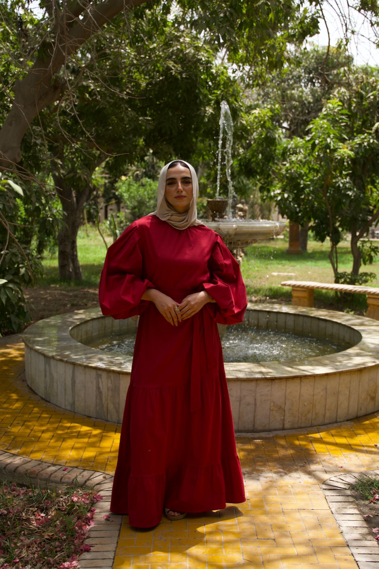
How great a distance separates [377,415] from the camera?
450 centimetres

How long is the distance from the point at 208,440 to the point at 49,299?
289 inches

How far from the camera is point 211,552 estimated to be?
259 centimetres

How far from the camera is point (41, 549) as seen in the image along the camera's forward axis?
2.57 metres

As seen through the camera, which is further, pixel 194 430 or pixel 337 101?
pixel 337 101

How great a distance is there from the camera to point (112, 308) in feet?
8.69

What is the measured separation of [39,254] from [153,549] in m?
8.10

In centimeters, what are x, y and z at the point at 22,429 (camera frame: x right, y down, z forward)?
(-118, 103, 404)

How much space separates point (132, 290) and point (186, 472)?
96 centimetres

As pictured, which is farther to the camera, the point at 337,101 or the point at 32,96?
the point at 337,101

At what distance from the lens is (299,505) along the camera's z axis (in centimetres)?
305

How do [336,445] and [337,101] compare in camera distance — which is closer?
[336,445]

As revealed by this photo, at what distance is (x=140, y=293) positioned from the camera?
264 cm

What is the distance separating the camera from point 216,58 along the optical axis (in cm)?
976

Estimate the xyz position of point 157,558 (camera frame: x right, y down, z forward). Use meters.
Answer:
(-0.14, 1.21, 2.53)

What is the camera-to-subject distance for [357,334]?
572 centimetres

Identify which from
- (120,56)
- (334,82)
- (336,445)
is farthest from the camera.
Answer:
(334,82)

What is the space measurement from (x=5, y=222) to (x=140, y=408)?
50.5 inches

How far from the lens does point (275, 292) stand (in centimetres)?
1046

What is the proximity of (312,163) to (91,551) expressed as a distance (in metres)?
8.00

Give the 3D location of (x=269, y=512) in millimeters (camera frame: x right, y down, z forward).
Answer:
(417, 1189, 2973)

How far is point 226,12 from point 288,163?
15.9 ft

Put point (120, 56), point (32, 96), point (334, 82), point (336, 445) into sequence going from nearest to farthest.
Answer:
point (336, 445), point (32, 96), point (120, 56), point (334, 82)
